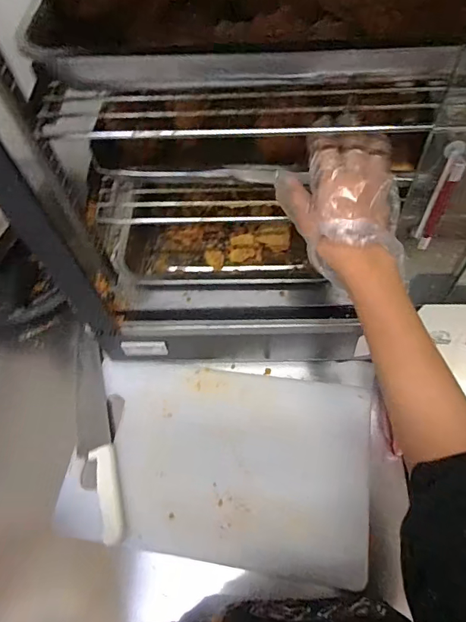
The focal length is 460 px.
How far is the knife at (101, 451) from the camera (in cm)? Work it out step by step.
Edges: (80, 329), (109, 545)
Real size parallel to the image plane ≈ 31.0 cm
Size in pixels = √((109 - 80)² + (545 - 329)²) = 218 px
Depth = focal length · real size / size in pixels = 460 · 31.0 / 218 = 65.4 cm
